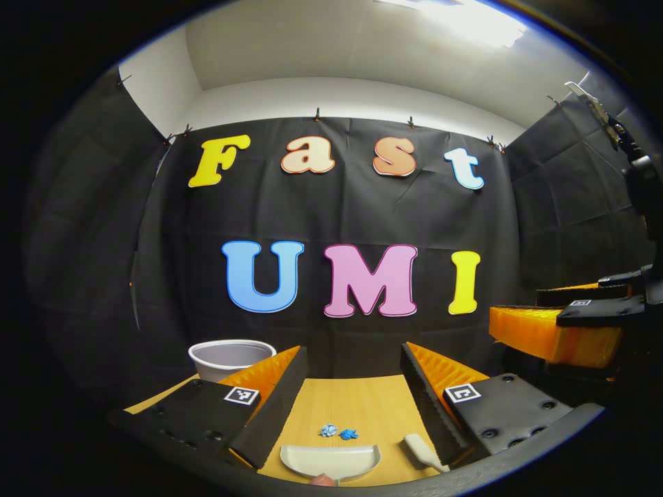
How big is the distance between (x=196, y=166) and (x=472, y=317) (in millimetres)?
1597

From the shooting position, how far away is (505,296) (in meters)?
0.75

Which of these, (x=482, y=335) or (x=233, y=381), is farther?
(x=482, y=335)

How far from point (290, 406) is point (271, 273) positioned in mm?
769

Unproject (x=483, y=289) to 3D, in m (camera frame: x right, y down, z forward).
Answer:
(0.651, 0.202, 0.777)

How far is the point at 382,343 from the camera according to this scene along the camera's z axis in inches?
29.93

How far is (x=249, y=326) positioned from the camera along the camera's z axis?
79.0 centimetres

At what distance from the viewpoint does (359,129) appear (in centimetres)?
99.4

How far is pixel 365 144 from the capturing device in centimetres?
95.9

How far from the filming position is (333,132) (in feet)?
3.23

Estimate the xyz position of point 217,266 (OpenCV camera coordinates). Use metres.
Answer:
(-0.482, 0.084, 0.839)

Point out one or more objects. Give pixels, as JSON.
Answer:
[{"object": "dustpan", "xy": [330, 461]}, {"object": "broom", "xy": [423, 452]}]

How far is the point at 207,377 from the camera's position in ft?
1.08

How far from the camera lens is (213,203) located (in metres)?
0.90

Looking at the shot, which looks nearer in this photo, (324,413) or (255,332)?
(324,413)

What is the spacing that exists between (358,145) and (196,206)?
0.84m

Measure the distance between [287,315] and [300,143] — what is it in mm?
876
